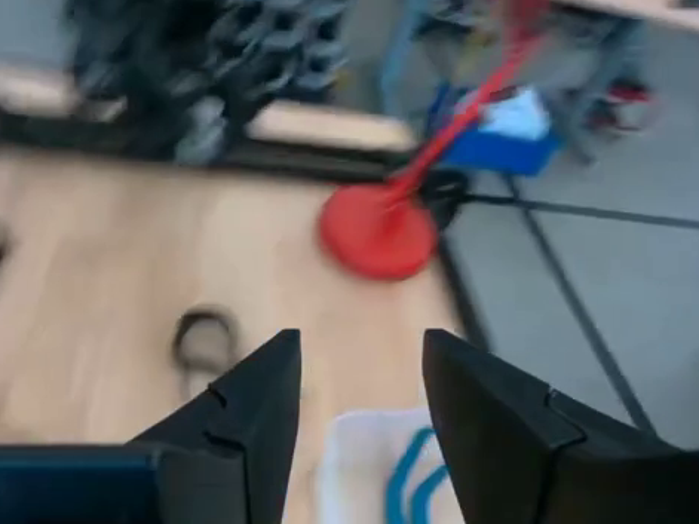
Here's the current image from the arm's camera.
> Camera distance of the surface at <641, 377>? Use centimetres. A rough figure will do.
Roughly 175 centimetres from the viewpoint.
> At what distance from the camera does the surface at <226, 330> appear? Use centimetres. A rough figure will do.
Estimated at 47 centimetres.
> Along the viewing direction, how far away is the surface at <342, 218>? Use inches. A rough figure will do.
Its depth is about 23 inches.
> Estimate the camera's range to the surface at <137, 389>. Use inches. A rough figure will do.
It's about 16 inches away.
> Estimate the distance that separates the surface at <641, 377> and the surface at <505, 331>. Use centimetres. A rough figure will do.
Best guess: 51 centimetres.
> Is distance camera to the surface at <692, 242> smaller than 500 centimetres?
Yes
